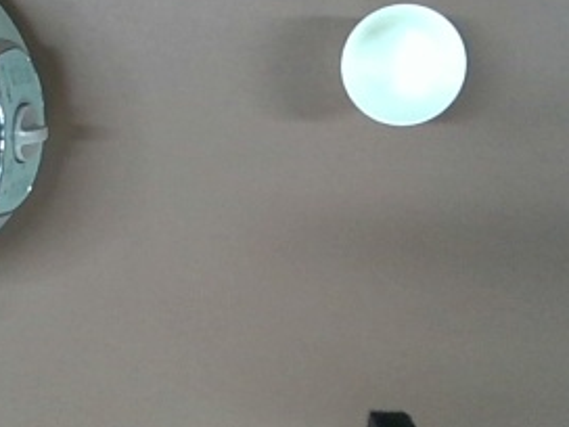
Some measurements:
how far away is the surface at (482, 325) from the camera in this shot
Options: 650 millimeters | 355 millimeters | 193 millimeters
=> 650 millimeters
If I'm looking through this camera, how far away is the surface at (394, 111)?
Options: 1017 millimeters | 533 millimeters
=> 533 millimeters
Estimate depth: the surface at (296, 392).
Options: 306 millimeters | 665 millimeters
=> 665 millimeters
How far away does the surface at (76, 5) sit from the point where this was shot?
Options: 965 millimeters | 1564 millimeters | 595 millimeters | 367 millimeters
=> 595 millimeters
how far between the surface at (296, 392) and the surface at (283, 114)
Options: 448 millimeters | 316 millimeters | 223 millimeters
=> 223 millimeters
